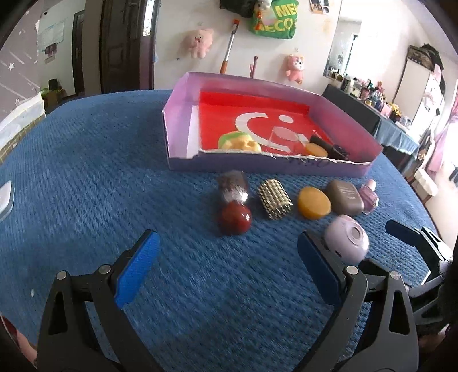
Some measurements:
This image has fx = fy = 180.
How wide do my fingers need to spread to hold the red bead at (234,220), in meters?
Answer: Edge to edge, the red bead at (234,220) spans 0.026 m.
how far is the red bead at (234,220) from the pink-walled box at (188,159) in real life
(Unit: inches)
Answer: Taking depth into account, the pink-walled box at (188,159) and the red bead at (234,220) are 2.9 in apart.
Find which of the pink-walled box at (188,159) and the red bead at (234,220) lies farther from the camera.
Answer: As for the pink-walled box at (188,159) and the red bead at (234,220), the farther away is the pink-walled box.
